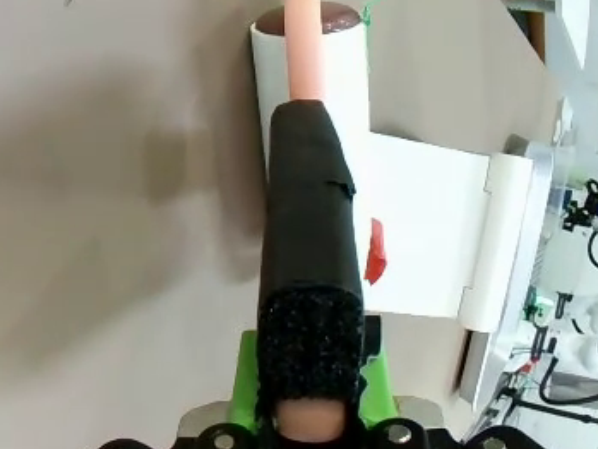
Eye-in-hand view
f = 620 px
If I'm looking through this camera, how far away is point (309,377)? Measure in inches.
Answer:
That's 4.3 in.
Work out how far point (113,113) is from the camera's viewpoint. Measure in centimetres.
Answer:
I'd say 18.9 cm.
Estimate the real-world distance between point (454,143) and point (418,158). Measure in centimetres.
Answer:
I get 18.4 cm.
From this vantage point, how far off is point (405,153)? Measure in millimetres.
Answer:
About 351 mm from the camera.
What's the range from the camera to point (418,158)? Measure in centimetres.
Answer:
35.3 cm or so.
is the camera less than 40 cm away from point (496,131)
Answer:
No
